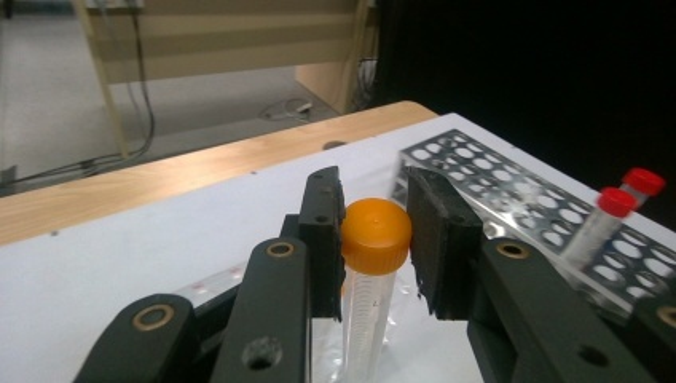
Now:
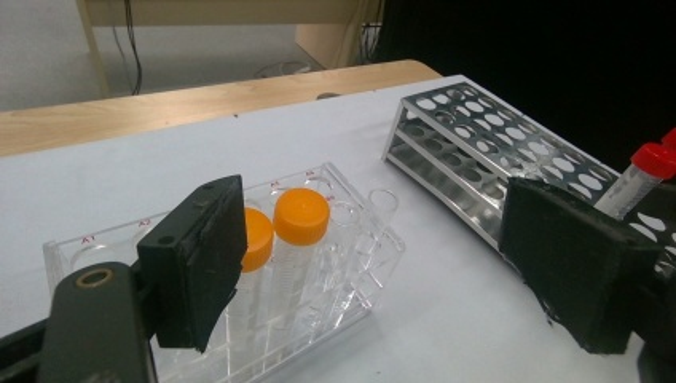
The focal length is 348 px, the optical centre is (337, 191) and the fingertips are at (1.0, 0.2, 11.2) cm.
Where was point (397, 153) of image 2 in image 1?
[399, 197]
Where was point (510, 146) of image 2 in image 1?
[498, 187]
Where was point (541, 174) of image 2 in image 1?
[526, 212]
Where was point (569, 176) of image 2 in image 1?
[551, 212]
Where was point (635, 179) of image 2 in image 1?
[601, 218]
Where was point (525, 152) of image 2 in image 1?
[511, 192]
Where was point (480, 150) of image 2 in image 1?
[471, 193]
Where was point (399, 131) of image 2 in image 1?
[399, 179]
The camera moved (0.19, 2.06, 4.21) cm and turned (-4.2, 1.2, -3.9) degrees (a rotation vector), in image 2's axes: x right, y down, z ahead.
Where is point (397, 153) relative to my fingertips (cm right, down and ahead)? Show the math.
Same point in image 1: (399, 197)
Lens distortion: small
Corrected for the turn = (399, 197) rotated by (4.2, -1.2, 3.9) degrees = (392, 175)
Shift in y = 175 − 153 = 22 px
Pixels from centre = 175 − 191 = -16 px
Depth = (focal length × move down − pixels from centre × move ahead) / shift = (348 × 2.06 − (-16) × 4.21) / 22 = (716.88 − (-67.36)) / 22 = 784.24 / 22 = 35.6 cm
Right of the camera = (x − centre x) × depth / focal length = (397 − 337) × 35.6 / 348 = 6.1 cm
Down from the camera = (y − centre y) × depth / focal length = (153 − 191) × 35.6 / 348 = -3.9 cm
Offset = (right, down, depth) − fingertips = (6.1, -3.9, 35.6) − (1.0, 0.2, 11.2) = (5.1, -4.1, 24.4) cm
Is that point where the fingertips would close? no
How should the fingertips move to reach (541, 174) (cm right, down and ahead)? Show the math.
Same point in image 1: (526, 212)
Lens distortion: small
Corrected for the turn = (526, 212) rotated by (4.2, -1.2, 3.9) degrees = (515, 199)
Shift in x = 515 − 541 = -26 px
Pixels from centre = 515 − 337 = 178 px
Depth = (focal length × move right − pixels from centre × move ahead) / shift = (348 × 0.19 − 178 × 4.21) / (-26) = (66.12 − 749.38) / (-26) = -683.26 / (-26) = 26.3 cm
Right of the camera = (x − centre x) × depth / focal length = (541 − 337) × 26.3 / 348 = 15.4 cm
Down from the camera = (y − centre y) × depth / focal length = (174 − 191) × 26.3 / 348 = -1.3 cm
Offset = (right, down, depth) − fingertips = (15.4, -1.3, 26.3) − (1.0, 0.2, 11.2) = (14.4, -1.5, 15.1) cm
Is that point where the fingertips would close? no
